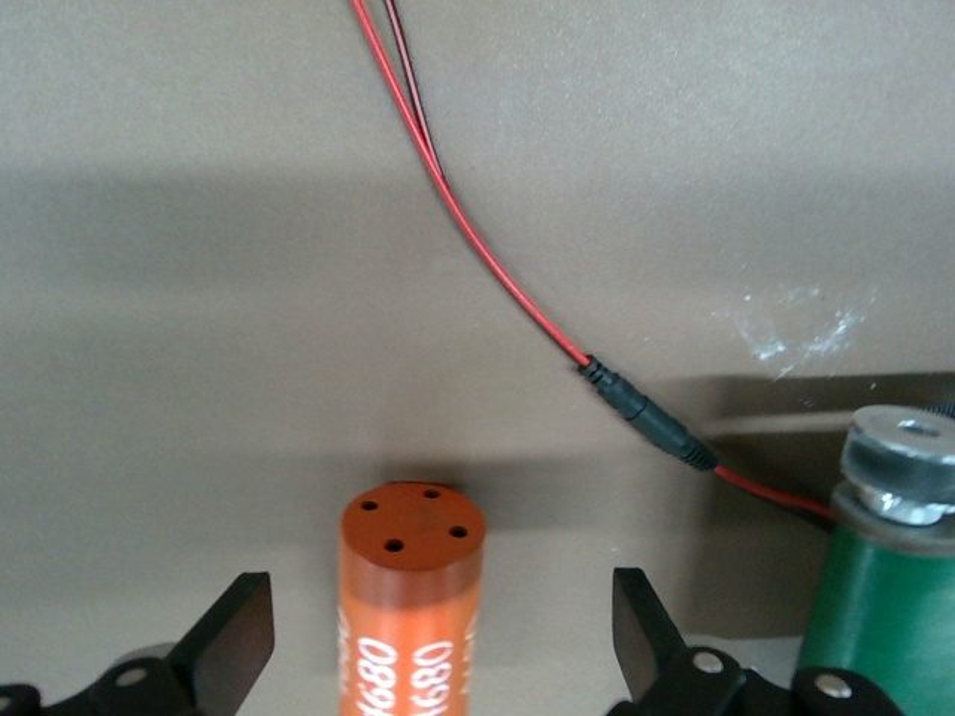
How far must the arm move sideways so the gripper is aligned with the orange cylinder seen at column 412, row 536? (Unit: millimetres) left by 10 mm
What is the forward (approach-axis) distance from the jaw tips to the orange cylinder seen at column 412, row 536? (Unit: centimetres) 0.8 cm
